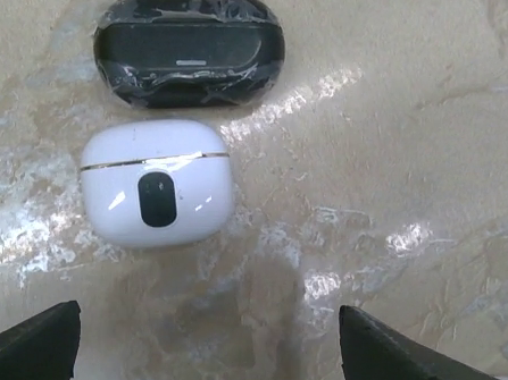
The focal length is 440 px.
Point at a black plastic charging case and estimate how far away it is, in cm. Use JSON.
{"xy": [171, 49], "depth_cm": 14.7}
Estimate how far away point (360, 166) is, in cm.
18.0
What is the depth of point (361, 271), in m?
0.183
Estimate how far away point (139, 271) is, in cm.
17.6
